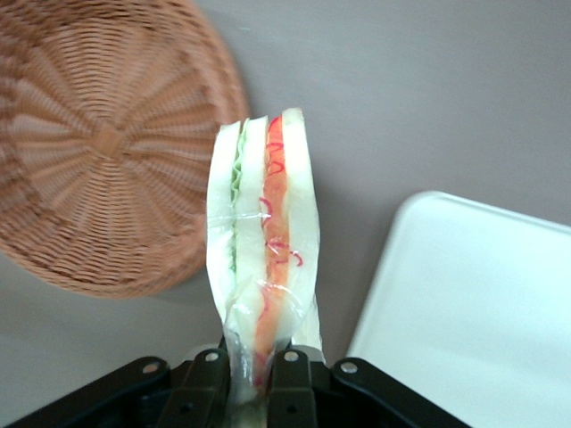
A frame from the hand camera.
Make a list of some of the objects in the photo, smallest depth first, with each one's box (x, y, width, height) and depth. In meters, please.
1. brown wicker basket: [0, 0, 247, 298]; 0.330 m
2. white plastic tray: [349, 192, 222, 236]; 0.350 m

